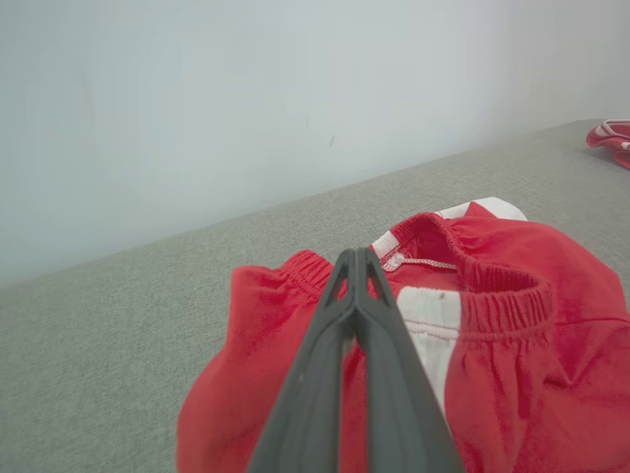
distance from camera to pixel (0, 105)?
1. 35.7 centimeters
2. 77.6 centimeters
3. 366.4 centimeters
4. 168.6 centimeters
1
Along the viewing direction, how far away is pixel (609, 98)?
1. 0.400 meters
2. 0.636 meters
2
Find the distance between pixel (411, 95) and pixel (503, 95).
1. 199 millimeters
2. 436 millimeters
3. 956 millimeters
1
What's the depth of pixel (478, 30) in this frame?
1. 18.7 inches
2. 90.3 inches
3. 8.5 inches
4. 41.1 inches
1
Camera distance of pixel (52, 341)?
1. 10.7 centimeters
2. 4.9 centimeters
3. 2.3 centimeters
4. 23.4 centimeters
4
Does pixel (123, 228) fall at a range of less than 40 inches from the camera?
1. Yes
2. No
1
